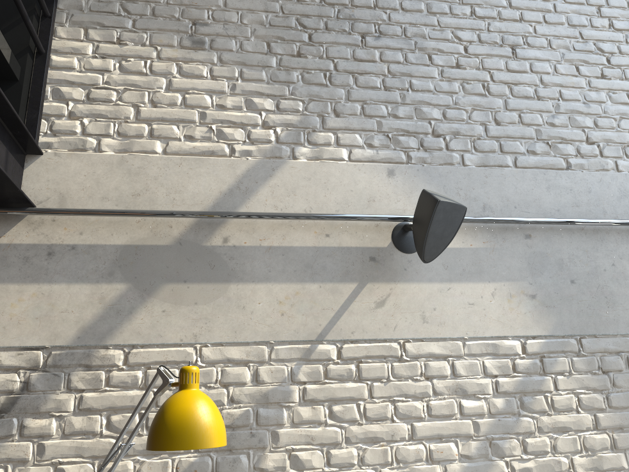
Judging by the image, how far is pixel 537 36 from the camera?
293cm

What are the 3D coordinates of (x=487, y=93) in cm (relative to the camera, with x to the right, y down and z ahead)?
(86, -71, 278)

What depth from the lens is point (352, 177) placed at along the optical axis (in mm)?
2514

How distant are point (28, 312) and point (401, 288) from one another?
1.46 meters

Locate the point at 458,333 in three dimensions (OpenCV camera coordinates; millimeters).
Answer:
(605, 410, 2404)

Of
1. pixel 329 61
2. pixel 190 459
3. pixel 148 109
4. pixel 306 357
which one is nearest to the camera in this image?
pixel 190 459

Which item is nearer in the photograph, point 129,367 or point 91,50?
point 129,367

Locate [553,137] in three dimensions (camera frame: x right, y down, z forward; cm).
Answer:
(118, -49, 277)

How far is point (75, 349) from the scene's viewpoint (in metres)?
2.13

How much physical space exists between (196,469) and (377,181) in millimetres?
1365

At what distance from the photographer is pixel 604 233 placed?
2664 millimetres

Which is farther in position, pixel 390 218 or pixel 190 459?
pixel 390 218

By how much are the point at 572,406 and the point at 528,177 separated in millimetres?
1024

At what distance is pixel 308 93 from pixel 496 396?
60.8 inches

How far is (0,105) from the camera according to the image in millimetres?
1905

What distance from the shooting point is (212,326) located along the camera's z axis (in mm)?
2235

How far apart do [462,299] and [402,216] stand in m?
0.44

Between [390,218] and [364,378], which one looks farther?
[390,218]

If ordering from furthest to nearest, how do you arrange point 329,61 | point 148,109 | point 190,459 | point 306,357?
1. point 329,61
2. point 148,109
3. point 306,357
4. point 190,459

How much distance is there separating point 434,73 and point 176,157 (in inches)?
51.8

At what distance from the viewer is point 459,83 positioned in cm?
277

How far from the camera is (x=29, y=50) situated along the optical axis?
230 centimetres

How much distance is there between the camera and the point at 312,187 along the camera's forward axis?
2468 mm
